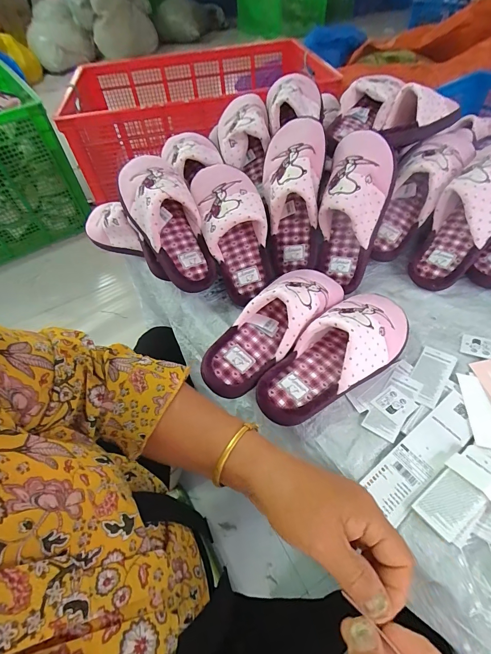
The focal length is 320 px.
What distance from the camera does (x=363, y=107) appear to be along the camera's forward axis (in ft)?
1.986

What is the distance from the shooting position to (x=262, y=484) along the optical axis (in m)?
0.245

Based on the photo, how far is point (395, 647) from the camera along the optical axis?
0.207 metres

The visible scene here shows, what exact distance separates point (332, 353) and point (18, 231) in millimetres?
1469

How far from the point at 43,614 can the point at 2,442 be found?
9.5cm

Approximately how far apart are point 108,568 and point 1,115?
4.752ft

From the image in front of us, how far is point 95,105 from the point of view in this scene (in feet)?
4.036

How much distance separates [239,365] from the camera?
16.24 inches

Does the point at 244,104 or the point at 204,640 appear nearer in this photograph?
the point at 204,640

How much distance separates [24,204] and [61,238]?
18.7cm

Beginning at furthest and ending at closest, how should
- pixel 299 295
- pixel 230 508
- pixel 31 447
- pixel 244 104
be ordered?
pixel 230 508 → pixel 244 104 → pixel 299 295 → pixel 31 447

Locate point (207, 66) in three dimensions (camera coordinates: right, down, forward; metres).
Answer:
(-0.178, -1.231, 1.532)

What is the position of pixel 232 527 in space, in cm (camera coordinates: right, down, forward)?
(-3.1, 48.7, 78.4)

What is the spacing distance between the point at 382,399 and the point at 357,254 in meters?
0.233

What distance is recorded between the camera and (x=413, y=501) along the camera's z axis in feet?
1.078

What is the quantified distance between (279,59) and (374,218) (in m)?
1.632

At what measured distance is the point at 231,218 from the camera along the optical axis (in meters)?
0.480

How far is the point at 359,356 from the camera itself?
386 millimetres

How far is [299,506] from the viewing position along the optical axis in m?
0.229

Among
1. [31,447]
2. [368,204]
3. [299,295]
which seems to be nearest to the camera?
[31,447]

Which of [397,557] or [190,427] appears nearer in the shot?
[397,557]

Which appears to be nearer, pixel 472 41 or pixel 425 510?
pixel 425 510

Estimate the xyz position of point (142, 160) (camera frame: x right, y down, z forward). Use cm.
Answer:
(-16.5, -26.5, 51.6)
